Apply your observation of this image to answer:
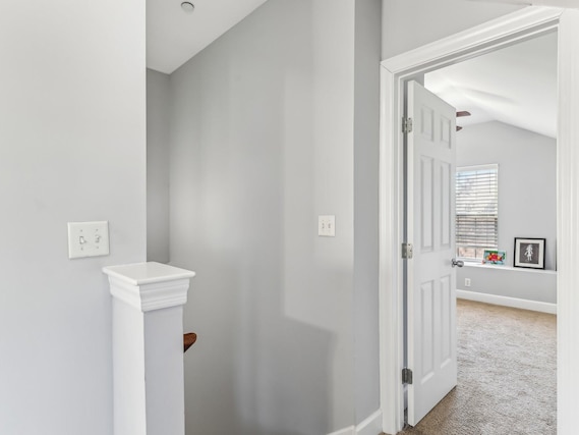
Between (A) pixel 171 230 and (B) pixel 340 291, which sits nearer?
(B) pixel 340 291

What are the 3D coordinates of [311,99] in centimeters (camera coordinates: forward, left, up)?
(202, -13, 70)

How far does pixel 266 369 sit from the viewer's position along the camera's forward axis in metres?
2.27

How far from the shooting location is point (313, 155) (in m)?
2.01

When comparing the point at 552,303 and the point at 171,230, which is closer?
the point at 171,230

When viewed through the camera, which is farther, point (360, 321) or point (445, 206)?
point (445, 206)

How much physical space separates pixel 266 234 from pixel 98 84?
138cm

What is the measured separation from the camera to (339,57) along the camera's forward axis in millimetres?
1879

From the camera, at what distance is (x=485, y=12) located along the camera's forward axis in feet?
5.18

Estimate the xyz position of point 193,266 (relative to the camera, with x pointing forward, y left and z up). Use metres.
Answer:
(3.04, 0.85, -0.43)

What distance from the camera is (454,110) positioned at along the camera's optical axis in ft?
8.36

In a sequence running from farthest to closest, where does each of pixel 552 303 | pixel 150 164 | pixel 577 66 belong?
pixel 552 303
pixel 150 164
pixel 577 66

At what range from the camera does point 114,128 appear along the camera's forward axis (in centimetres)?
115

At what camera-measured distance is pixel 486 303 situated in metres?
5.07

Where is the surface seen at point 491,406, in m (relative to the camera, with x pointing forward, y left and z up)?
(2.32, -1.36, -1.27)

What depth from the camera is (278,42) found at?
2230 millimetres

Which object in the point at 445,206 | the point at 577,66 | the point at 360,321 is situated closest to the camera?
the point at 577,66

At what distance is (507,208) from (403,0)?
4.28 m

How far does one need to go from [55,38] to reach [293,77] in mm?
1350

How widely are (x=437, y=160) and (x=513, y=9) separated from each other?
96cm

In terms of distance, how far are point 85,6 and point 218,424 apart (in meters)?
2.72

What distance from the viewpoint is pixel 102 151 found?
1130mm

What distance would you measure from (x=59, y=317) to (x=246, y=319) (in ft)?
4.93
